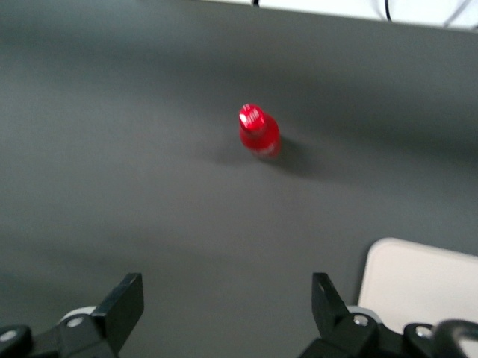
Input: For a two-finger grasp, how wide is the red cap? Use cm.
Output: 3 cm.
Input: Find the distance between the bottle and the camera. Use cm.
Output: 32 cm.
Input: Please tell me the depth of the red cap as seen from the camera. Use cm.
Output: 30 cm.
